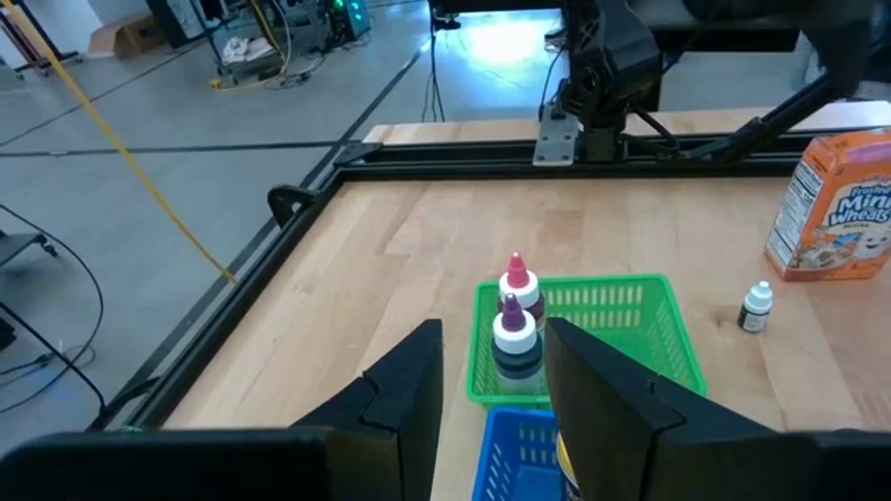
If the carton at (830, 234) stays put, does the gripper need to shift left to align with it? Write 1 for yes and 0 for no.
0
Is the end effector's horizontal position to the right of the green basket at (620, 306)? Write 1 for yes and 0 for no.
0
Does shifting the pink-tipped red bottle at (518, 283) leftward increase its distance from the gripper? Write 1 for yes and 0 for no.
0
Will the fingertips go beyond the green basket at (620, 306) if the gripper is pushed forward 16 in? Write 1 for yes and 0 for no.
1
